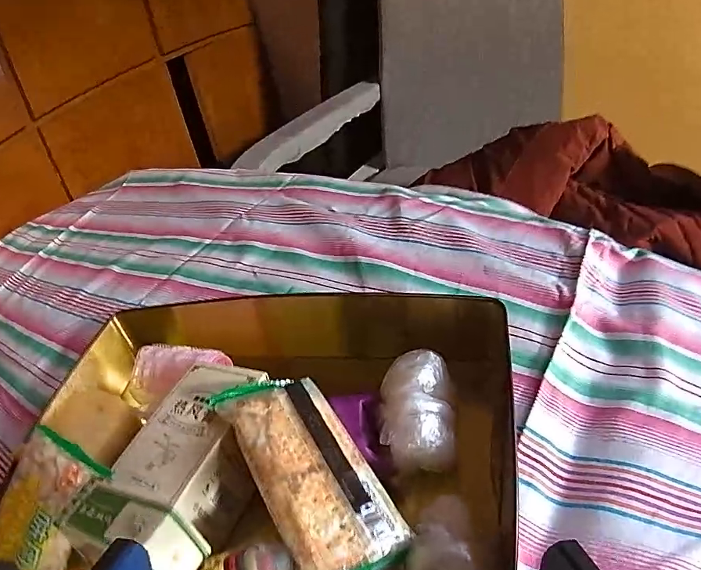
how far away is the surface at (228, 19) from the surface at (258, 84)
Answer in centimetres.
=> It comes to 22.9 centimetres.
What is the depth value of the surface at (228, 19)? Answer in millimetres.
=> Roughly 1192 millimetres from the viewpoint.
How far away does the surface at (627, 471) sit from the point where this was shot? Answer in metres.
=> It's roughly 0.213 metres from the lens.
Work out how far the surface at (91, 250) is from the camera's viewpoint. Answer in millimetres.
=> Its depth is about 561 millimetres.
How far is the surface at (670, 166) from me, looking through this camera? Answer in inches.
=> The depth is 18.6 inches.
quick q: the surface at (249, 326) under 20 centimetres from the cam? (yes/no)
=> no
